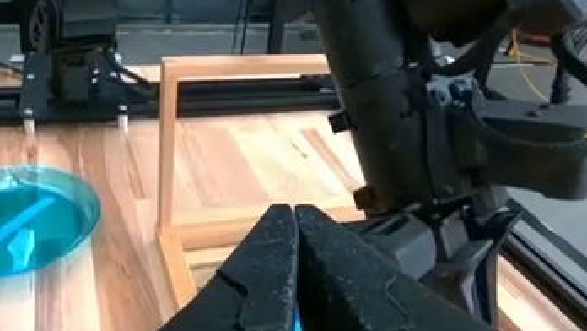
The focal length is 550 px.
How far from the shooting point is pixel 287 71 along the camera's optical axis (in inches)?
16.36

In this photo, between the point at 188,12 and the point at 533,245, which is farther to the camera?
the point at 188,12

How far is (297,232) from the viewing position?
9.2 cm

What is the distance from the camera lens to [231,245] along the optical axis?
0.486 meters

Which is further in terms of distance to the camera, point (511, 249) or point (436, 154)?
point (511, 249)

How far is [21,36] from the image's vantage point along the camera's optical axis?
85.7cm

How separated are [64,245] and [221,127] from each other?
0.277 metres

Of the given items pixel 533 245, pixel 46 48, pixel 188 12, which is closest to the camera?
pixel 533 245

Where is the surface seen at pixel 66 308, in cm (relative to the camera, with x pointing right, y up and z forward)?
(-16.7, -10.4, 39.5)

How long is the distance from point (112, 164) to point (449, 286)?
41.3 centimetres

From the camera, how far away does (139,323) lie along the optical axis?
1.296ft

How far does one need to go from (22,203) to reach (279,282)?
484 mm

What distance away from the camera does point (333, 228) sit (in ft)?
0.308

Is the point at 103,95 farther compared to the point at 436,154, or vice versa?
the point at 103,95

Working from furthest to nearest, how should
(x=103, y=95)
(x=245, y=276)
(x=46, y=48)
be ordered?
(x=103, y=95), (x=46, y=48), (x=245, y=276)

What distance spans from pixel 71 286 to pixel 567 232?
2.216 meters

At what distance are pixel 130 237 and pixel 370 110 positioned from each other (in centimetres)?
29.3

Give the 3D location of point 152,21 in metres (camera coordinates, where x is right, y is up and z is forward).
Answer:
(-0.945, 0.965, 3.565)

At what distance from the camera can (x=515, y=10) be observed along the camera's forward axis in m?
0.205

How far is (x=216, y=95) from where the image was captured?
0.730 m

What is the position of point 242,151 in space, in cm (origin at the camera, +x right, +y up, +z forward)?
(-6.1, 1.7, 63.6)

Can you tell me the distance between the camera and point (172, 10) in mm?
3550

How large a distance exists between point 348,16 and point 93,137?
1.460ft
